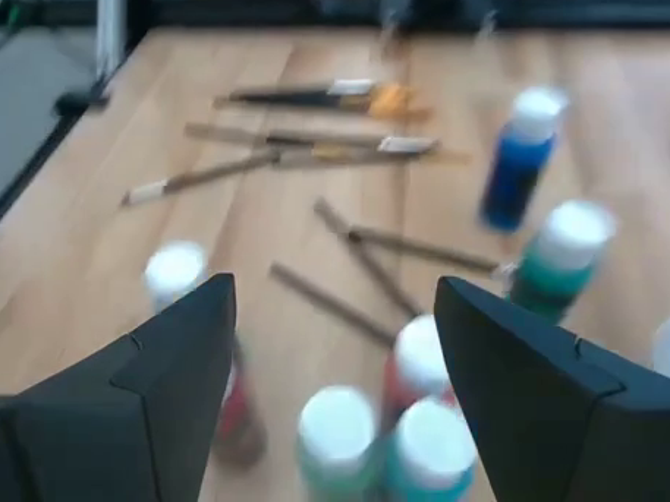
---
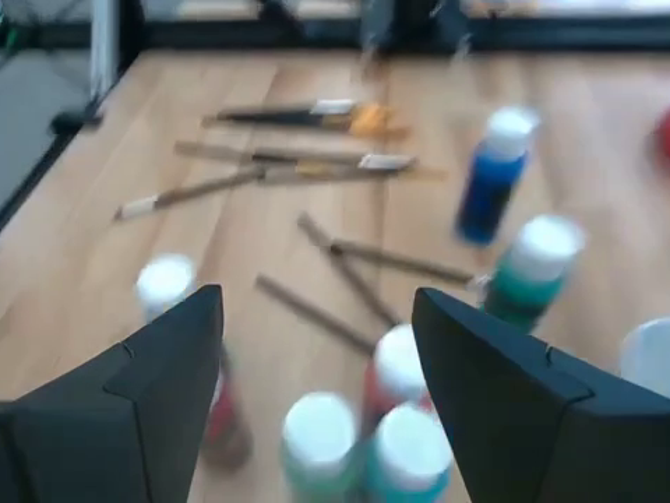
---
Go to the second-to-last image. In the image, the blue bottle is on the right.
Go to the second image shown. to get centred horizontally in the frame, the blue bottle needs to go left.
